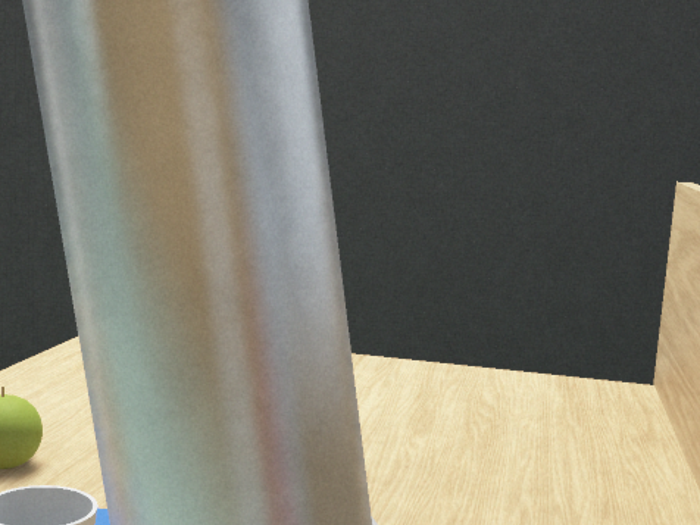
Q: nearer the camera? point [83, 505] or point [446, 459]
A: point [83, 505]
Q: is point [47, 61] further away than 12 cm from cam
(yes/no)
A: yes
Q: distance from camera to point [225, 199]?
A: 21.3 cm
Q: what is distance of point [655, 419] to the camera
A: 127.6 cm
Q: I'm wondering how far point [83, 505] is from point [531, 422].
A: 70.2 cm
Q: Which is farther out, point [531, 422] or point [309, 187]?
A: point [531, 422]
